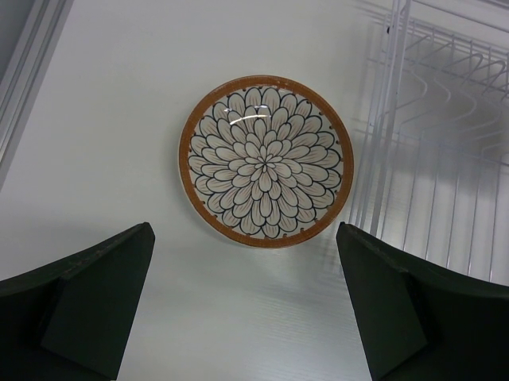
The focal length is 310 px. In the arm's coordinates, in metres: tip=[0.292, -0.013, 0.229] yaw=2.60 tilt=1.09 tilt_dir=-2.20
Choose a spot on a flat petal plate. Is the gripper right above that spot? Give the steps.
Flat petal plate: pixel (266, 161)
Spot straight below the gripper: (221, 247)
Offset right in the picture ≈ 0.053 m
Offset up in the picture ≈ 0.104 m
Picture right, in the arm's axes = (cos(yaw), sin(yaw)) = (cos(2.60), sin(2.60)) = (-0.857, 0.516)
Picture up, in the arm's axes = (-sin(yaw), cos(yaw)) = (-0.516, -0.857)
Move = offset right × picture right + offset up × picture up = 0.053 × (-0.857, 0.516) + 0.104 × (-0.516, -0.857) = (-0.099, -0.062) m
Target = tip + move = (0.292, -0.013) + (-0.099, -0.062) = (0.193, -0.075) m
Length of the move = √((-0.099)² + (-0.062)²) = 0.117 m
Lined up (within 0.02 m)? 0.117 ≥ 0.02, so no
